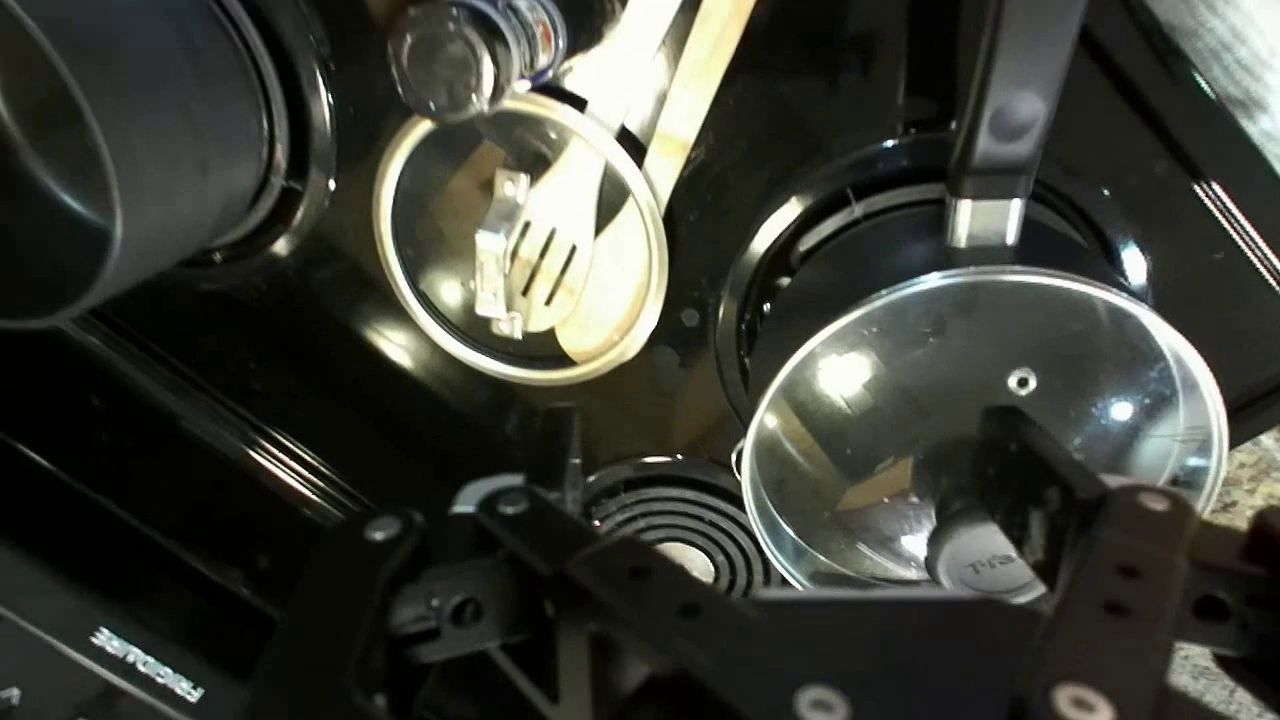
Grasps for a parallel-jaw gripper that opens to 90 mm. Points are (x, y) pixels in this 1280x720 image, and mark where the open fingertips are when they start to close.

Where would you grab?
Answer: [[455, 225], [566, 242]]

